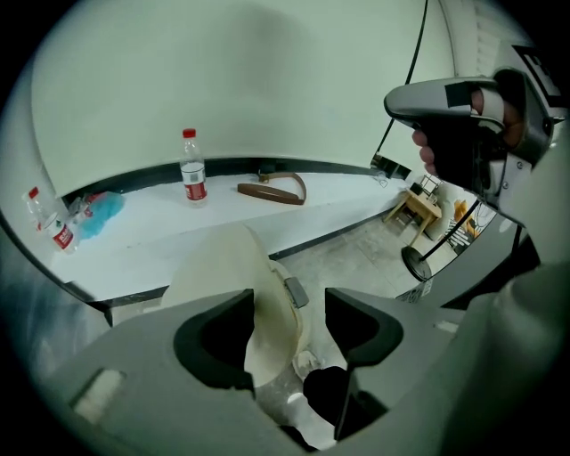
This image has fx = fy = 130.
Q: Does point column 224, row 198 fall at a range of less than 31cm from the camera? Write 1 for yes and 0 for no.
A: 0
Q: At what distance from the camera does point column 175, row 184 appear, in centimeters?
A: 43.3cm
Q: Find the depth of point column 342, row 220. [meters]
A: 0.821m
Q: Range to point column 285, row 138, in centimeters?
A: 46.8cm
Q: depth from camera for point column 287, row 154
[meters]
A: 0.524m
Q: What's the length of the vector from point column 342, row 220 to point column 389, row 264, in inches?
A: 23.7in
